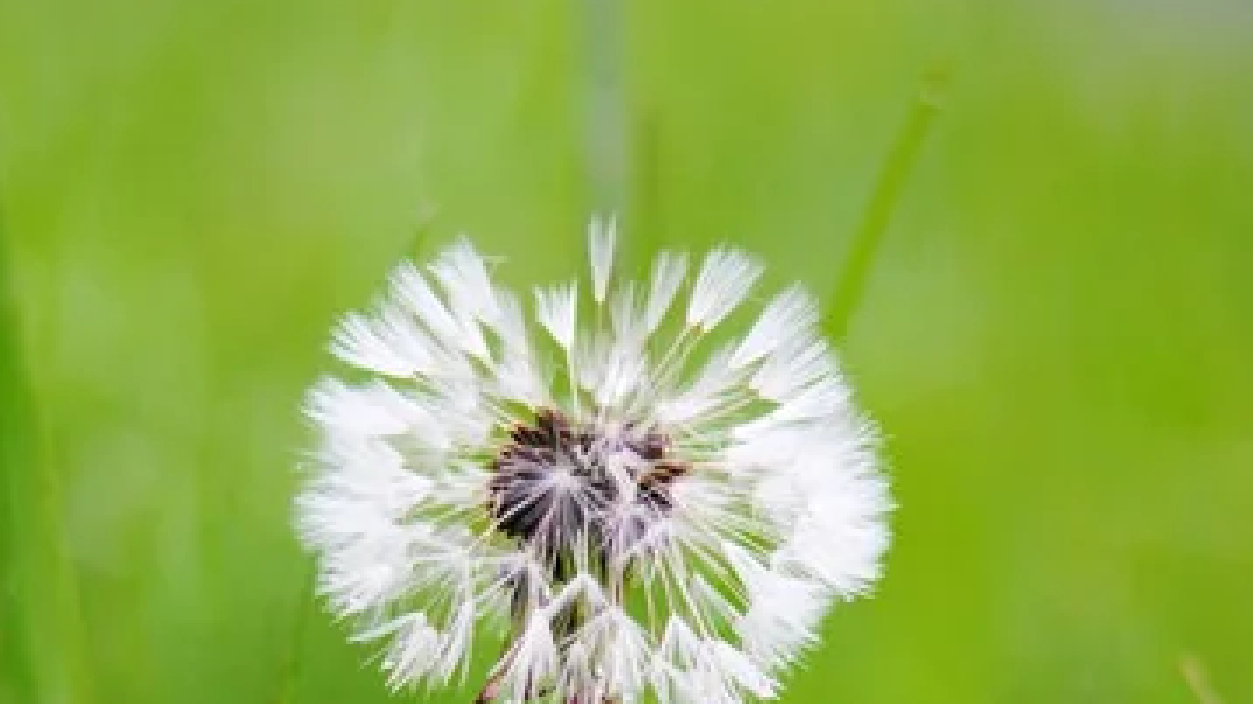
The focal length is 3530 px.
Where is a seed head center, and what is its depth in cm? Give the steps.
Position in the image: (582, 492)
Opposite edges: (491, 492), (673, 492)
Apparent size = 673 - 491 = 182 px
True size ≈ 1.2 cm
Depth = focal length · true size / apparent size = 3530 · 1.2 / 182 = 23.3 cm
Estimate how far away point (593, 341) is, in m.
0.258
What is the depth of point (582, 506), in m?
0.240
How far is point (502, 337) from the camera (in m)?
0.255
